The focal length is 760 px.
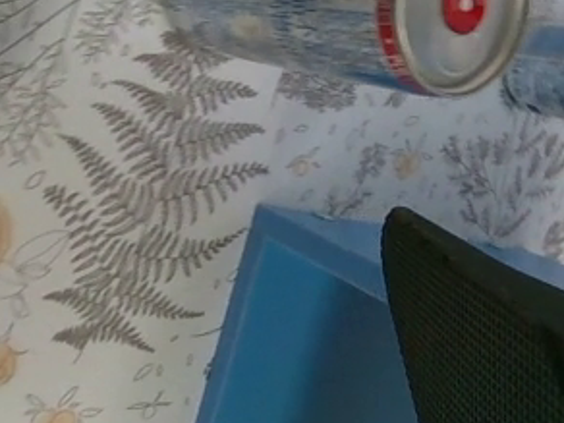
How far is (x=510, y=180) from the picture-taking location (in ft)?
1.49

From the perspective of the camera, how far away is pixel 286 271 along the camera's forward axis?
14.17 inches

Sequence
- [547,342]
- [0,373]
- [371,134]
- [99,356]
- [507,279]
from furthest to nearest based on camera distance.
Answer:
[371,134] → [99,356] → [0,373] → [507,279] → [547,342]

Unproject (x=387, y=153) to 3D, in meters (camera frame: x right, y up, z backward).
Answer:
(0.052, 0.030, -0.393)

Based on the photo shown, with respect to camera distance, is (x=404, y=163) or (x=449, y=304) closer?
(x=449, y=304)

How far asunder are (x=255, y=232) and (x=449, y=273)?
0.779ft

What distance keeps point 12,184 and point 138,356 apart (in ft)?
0.33

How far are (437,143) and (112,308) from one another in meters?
0.19

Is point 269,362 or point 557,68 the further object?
point 557,68

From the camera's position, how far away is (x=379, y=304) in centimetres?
39.9

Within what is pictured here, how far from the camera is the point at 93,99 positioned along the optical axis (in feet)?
0.96

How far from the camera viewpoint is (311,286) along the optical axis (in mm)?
371

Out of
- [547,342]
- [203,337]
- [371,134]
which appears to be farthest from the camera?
[371,134]

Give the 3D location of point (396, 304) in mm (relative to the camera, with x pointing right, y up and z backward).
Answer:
(20, -16, -144)

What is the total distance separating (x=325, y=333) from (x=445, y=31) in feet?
0.68

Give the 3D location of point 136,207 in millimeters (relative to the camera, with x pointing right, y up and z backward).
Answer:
(-62, 2, -318)

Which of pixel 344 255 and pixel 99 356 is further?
pixel 99 356

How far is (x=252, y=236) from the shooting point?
354 mm

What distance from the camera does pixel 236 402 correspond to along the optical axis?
14.39 inches

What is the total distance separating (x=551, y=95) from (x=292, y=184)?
0.15m

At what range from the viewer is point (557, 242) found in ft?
1.62

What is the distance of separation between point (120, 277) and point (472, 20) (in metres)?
0.18

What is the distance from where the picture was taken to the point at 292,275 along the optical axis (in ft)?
1.19
